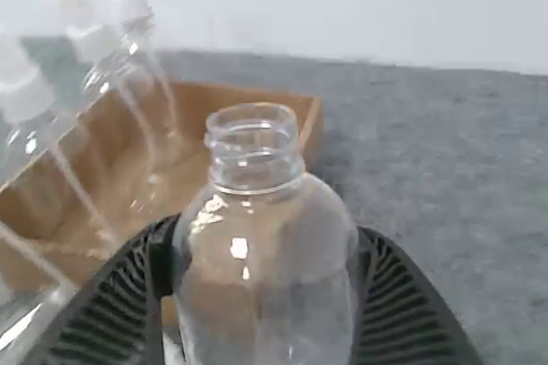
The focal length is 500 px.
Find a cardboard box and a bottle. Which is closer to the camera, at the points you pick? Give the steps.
Cardboard box: at (78, 259), depth ~ 24.3 cm
Bottle: at (265, 241), depth ~ 10.6 cm
Compare the depths: 10.6 < 24.3
Closer: bottle
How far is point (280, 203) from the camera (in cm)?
10.8
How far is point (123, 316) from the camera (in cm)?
9.1
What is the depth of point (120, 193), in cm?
34.8
